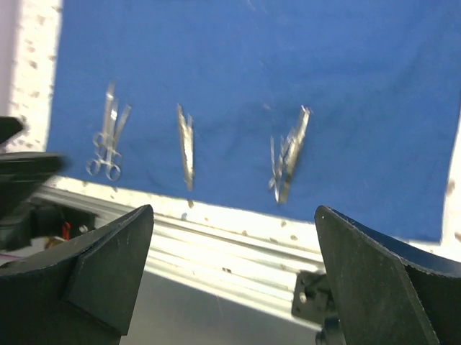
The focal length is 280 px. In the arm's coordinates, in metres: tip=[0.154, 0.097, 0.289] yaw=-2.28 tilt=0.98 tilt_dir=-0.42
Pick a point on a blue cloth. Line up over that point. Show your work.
Blue cloth: pixel (373, 66)
Spot straight below the gripper: (311, 196)
Error right in the image ~ 0.083 m
Error up in the image ~ 0.171 m
Image right, in the arm's axes = (cos(yaw), sin(yaw)) = (cos(-2.28), sin(-2.28)) = (-0.651, -0.759)
Image up, in the arm's axes = (-sin(yaw), cos(yaw)) = (0.759, -0.651)
Move = error right * image right + error up * image up = 0.083 * (-0.651, -0.759) + 0.171 * (0.759, -0.651) = (0.076, -0.174) m
New position = tip + move = (0.154, 0.097) + (0.076, -0.174) = (0.230, -0.077) m
Distance to move = sqrt(0.076**2 + (-0.174)**2) = 0.190 m
Lined up before moving (within 0.02 m)? 0.190 >= 0.02, so no
